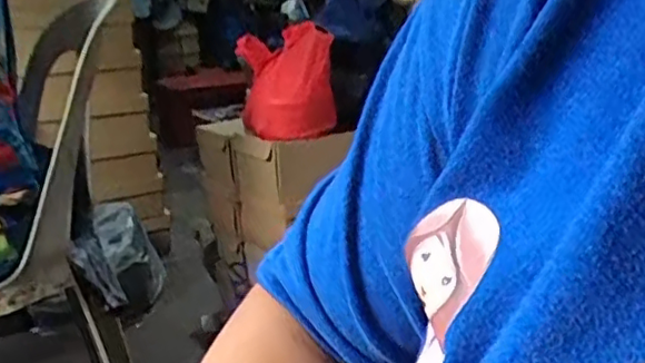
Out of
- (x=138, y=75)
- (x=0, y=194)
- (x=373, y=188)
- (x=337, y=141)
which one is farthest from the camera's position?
(x=138, y=75)

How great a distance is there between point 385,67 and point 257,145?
0.821m

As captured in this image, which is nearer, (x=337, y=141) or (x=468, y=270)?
(x=468, y=270)

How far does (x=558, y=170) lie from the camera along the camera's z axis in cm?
18.6

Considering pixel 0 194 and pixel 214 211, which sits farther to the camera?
pixel 214 211

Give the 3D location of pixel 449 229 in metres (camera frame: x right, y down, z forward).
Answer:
(0.039, 0.015, 0.209)

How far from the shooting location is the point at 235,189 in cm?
133.2

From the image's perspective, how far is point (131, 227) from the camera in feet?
5.571

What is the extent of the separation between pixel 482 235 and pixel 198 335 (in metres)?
1.495

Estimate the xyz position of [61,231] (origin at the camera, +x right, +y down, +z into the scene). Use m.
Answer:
(-0.376, 0.071, 0.985)

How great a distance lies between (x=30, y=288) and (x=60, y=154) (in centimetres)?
19.0

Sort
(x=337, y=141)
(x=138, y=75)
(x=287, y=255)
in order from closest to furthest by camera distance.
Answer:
(x=287, y=255) < (x=337, y=141) < (x=138, y=75)

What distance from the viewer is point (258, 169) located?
1.117 meters

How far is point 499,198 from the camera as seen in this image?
0.657 feet

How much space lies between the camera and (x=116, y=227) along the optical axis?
5.452ft

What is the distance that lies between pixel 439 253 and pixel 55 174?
2.605ft

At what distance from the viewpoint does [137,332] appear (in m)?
1.610

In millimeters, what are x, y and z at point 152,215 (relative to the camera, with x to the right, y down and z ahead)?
(-507, 101, 2044)

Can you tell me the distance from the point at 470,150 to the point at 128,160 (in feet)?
6.434

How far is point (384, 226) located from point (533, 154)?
0.079m

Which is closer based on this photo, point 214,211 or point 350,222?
point 350,222

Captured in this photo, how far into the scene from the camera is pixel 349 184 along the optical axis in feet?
0.903

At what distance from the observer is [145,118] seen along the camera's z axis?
220.3 cm
